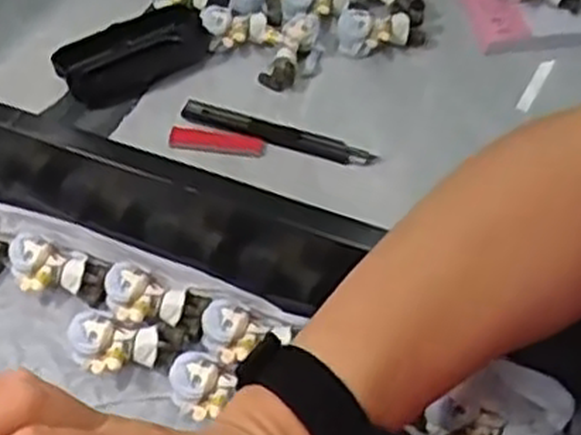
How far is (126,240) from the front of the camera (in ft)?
1.62

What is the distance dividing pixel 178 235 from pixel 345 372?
0.681ft

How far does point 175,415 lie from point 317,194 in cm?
18.1

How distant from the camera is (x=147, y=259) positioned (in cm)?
49.2

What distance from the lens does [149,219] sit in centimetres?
50.8

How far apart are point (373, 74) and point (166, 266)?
0.21 m

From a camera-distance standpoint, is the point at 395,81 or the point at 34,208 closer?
the point at 34,208

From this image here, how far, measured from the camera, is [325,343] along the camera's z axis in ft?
1.06

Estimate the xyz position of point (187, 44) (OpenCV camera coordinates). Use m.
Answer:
(-0.076, -0.127, 0.612)

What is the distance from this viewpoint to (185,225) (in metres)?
0.50

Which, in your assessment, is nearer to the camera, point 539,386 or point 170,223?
point 539,386

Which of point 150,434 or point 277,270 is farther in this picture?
point 277,270

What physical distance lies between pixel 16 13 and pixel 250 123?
0.726 feet

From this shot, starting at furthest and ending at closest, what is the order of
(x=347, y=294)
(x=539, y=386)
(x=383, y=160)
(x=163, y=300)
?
(x=383, y=160)
(x=163, y=300)
(x=539, y=386)
(x=347, y=294)

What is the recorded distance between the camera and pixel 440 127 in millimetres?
567

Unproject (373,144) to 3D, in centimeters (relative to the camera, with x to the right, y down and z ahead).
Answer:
(5.4, -4.8, 55.9)

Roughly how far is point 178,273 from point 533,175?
0.22 meters

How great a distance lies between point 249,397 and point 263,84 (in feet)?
1.04

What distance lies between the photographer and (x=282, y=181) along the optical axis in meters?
0.56

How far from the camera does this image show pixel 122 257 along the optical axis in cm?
49.6

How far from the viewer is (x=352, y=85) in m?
0.59

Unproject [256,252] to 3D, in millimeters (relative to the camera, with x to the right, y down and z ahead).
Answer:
(-20, 20, 488)

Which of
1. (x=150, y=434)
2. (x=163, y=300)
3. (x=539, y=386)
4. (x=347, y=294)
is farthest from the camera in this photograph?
(x=163, y=300)
